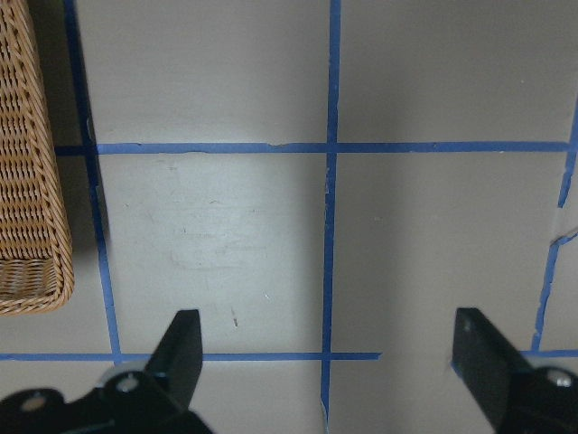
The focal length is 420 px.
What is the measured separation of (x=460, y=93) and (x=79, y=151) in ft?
1.207

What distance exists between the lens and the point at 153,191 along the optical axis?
1.384ft

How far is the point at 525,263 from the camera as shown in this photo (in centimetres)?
44.9

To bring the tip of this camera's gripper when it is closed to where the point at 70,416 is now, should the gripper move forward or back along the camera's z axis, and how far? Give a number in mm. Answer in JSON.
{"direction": "back", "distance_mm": 64}

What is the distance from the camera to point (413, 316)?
0.466m

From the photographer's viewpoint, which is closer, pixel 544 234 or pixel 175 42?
pixel 175 42

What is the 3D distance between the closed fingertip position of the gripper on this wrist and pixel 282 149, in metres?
0.273

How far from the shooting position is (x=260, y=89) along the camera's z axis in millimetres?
394

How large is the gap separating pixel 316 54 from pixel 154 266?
10.56 inches

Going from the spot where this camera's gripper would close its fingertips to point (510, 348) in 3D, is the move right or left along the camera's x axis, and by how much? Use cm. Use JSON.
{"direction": "right", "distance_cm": 4.7}

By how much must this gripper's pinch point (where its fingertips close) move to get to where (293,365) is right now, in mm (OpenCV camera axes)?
(-15, 133, 325)

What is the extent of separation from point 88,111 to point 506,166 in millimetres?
407

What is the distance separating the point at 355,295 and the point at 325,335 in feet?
0.195

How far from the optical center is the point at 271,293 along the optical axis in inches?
17.99

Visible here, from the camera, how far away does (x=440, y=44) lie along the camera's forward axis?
1.259 feet

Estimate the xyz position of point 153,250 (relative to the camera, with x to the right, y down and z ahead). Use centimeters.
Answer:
(-14.9, 3.6, 44.1)

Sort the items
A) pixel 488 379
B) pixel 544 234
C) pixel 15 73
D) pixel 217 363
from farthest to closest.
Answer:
pixel 217 363 → pixel 544 234 → pixel 15 73 → pixel 488 379

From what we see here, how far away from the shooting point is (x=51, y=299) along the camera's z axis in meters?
0.386

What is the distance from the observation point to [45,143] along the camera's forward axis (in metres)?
0.349

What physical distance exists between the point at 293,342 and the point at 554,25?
1.329 feet

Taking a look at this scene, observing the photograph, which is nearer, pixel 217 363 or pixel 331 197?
pixel 331 197

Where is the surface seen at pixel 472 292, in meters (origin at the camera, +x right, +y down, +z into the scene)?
(0.191, 0.084, 0.459)

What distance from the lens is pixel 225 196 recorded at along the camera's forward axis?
16.71 inches

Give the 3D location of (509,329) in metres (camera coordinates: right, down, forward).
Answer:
(0.239, 0.128, 0.472)

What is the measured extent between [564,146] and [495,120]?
0.076 metres

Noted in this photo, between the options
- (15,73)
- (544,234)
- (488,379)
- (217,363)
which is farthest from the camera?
(217,363)

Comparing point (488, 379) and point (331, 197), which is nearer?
point (488, 379)
